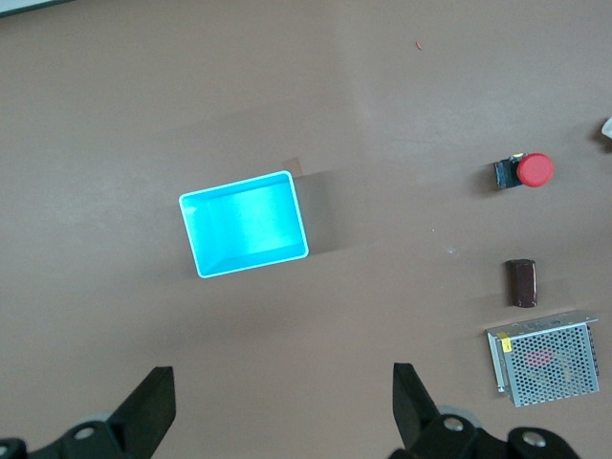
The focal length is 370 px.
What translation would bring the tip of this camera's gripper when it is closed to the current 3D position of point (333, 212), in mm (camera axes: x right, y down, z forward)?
(44, -91, 351)

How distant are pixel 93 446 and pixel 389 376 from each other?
498mm

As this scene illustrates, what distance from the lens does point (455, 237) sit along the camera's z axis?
507 millimetres

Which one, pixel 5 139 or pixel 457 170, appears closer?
pixel 457 170

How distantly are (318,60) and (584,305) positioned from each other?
0.49 metres

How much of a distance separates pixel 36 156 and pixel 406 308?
1.896 ft

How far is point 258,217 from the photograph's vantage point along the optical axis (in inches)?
20.56

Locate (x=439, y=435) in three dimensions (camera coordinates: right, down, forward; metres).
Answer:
(0.035, 0.055, 0.100)

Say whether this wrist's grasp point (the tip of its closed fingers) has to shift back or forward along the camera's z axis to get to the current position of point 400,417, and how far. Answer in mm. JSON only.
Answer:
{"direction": "back", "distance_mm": 26}

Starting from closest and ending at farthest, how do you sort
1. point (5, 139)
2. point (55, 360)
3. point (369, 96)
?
1. point (369, 96)
2. point (5, 139)
3. point (55, 360)

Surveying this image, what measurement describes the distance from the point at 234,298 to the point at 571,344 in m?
0.46

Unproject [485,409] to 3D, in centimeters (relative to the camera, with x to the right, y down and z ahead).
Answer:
(25.6, 25.6, 53.4)

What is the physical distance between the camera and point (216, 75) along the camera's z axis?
50.2cm

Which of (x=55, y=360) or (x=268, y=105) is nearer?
(x=268, y=105)

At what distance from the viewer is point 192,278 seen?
0.54 m

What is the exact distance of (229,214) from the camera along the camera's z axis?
524 millimetres

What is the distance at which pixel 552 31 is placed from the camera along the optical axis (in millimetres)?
467

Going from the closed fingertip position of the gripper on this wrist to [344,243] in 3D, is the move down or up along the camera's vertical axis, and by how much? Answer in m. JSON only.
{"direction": "up", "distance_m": 0.049}

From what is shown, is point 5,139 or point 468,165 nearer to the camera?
point 468,165

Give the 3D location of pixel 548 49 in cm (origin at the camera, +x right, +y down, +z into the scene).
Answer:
(30.7, -23.6, 47.0)

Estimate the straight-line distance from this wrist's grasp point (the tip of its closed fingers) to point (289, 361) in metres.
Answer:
0.40

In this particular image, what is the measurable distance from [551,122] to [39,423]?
34.60 inches

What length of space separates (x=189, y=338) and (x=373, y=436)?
0.31 meters

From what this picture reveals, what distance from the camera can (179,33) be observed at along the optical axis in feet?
1.64

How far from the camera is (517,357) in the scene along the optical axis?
48.9cm

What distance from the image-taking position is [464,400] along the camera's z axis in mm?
535

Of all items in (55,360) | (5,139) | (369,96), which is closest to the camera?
(369,96)
